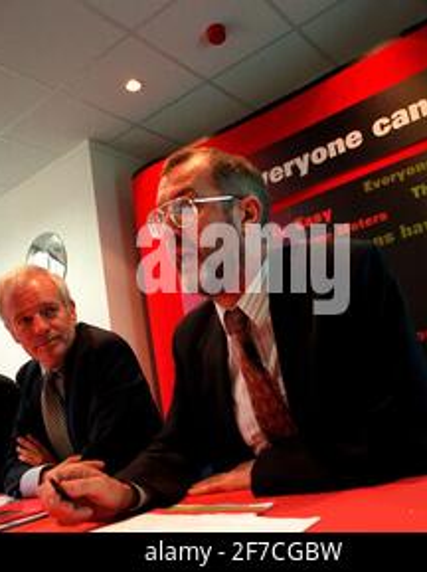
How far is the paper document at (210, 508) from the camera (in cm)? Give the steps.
Opposite edges: (160, 510), (270, 510)
Physical span ~ 15.4 cm
Span in the image = 270 - 160 = 110 px
Focal length ~ 450 px
Depth = focal length * physical span / span in the image = 450 * 15.4 / 110 = 63.0 cm
